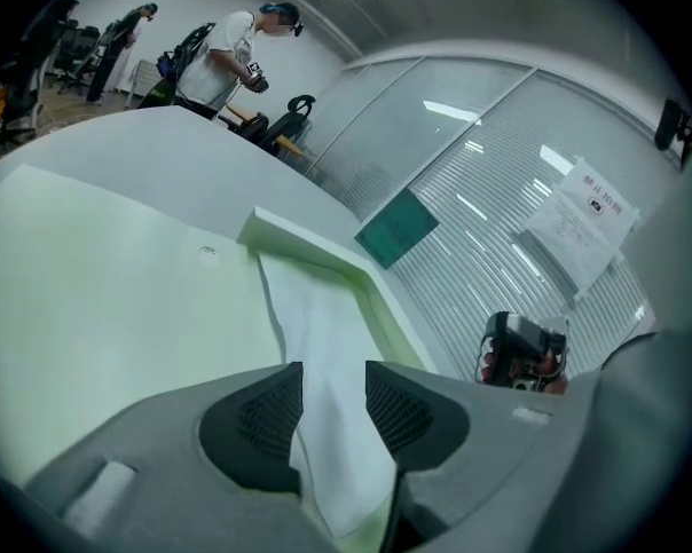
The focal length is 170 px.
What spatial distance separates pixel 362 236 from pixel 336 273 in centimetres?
37.6

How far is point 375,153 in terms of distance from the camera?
3.474ft

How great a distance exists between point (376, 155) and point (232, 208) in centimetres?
116.7

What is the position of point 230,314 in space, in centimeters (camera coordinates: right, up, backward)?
(-10.5, -3.4, -13.8)

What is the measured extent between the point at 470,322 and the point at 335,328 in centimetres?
56.9

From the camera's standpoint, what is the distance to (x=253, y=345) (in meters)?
0.136

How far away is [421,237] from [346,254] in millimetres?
405

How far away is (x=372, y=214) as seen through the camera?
3.054 feet

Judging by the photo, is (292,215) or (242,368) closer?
(242,368)

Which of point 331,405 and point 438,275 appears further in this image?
point 438,275

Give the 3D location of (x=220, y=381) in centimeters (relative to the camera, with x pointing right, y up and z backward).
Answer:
(-5.3, -4.5, -5.6)

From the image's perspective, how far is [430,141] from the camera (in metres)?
0.786

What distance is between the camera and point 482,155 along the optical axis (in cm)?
58.7

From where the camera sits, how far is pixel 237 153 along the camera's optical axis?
0.403 meters

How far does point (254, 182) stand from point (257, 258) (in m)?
0.275

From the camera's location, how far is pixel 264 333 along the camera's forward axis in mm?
151

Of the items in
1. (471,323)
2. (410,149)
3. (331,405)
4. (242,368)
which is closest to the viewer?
(242,368)

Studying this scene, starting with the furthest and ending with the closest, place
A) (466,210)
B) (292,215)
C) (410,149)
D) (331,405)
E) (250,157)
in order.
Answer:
1. (410,149)
2. (466,210)
3. (250,157)
4. (292,215)
5. (331,405)

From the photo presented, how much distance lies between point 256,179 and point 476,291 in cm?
78.4

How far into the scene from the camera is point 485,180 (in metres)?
0.578

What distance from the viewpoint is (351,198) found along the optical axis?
1.116 m

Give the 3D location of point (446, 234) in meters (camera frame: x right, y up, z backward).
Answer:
(0.423, 0.180, -0.665)
